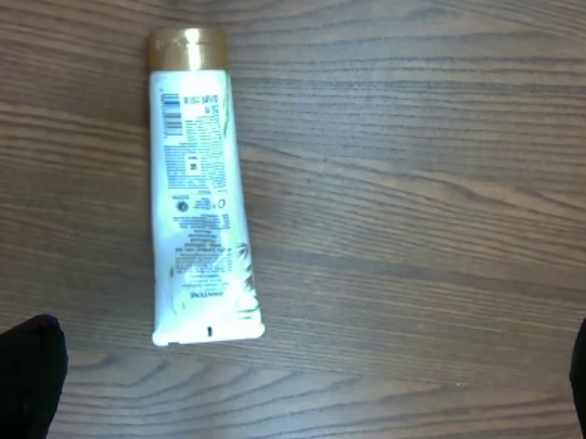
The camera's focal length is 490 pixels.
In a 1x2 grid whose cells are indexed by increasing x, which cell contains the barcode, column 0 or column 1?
column 0
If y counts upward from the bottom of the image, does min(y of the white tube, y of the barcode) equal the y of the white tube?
yes
